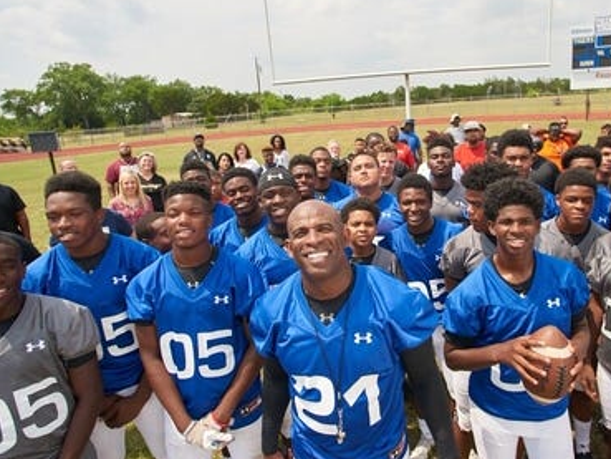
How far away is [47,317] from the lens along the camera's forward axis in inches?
106

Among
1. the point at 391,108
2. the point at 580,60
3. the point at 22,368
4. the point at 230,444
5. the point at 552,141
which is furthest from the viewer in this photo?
the point at 391,108

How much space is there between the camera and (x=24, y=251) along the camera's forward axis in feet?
13.6

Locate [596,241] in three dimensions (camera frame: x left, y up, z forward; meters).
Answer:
(-2.08, -0.08, 2.97)

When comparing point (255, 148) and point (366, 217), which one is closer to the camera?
point (366, 217)

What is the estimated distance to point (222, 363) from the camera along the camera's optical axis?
2.99m

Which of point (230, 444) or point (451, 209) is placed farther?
point (451, 209)

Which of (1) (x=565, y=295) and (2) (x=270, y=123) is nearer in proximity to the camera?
(1) (x=565, y=295)

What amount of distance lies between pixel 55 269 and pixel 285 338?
185 cm

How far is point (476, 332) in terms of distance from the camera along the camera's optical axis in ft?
8.71

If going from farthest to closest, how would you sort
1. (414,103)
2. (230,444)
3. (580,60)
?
1. (414,103)
2. (580,60)
3. (230,444)

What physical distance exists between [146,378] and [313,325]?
1.52 m

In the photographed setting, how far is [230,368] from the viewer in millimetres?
3000

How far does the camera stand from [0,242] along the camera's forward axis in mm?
2565

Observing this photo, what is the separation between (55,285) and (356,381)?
7.14ft

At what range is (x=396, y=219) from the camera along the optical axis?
453 cm

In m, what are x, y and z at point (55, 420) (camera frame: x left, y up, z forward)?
(1.37, -1.05, 2.75)

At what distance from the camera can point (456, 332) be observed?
2704 millimetres

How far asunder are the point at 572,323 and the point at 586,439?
1.66 metres

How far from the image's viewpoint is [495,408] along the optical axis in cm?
279

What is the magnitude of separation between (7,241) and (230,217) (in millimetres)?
2744

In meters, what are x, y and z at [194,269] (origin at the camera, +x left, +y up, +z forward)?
(0.68, -0.24, 2.96)

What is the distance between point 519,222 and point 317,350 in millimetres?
1370
